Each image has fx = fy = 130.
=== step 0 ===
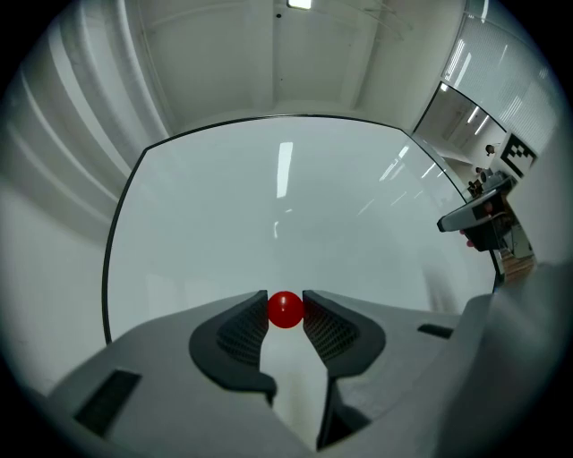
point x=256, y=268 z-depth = 6.9 inches
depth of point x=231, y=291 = 6.3 inches
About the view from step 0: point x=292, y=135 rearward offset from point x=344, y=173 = 2.3 inches
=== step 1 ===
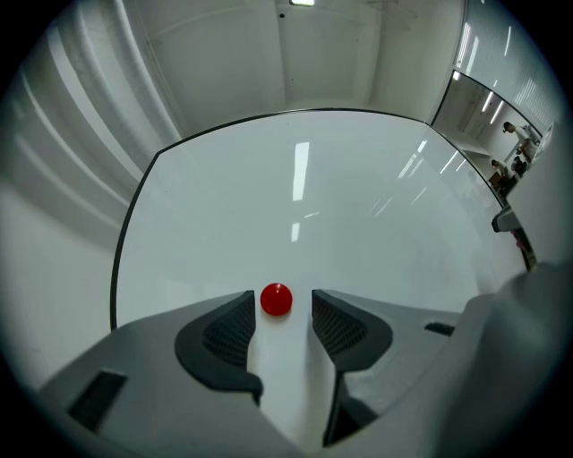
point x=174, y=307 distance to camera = 4.8 inches
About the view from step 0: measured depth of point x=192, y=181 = 9.4 inches
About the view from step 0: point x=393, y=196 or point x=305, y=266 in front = Point x=305, y=266
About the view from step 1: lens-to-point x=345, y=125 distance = 11.5 inches
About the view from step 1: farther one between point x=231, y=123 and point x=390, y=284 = Point x=231, y=123
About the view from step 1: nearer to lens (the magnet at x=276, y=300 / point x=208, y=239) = The magnet at x=276, y=300
